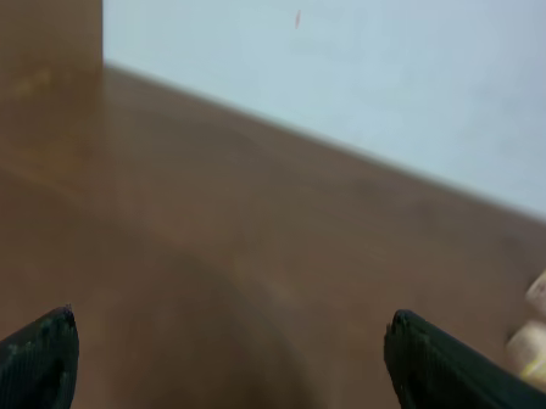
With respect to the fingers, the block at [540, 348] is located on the right.
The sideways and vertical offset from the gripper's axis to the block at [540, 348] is 26.3 cm to the right and 19.6 cm down.
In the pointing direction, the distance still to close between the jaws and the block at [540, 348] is 17.1 cm.
